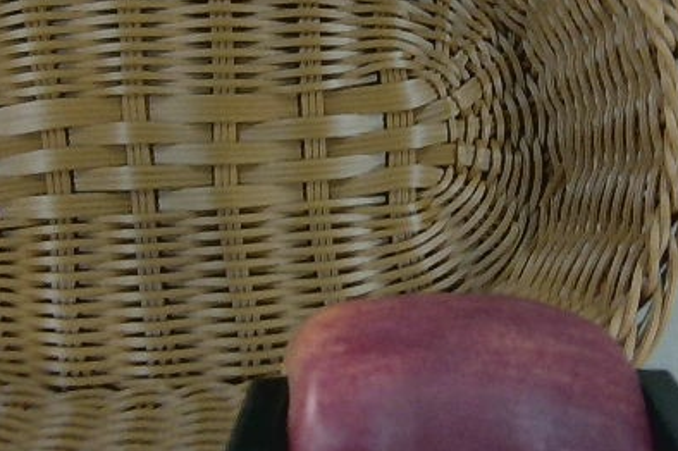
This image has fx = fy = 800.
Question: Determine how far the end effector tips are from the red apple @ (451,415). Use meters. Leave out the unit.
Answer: 0.03

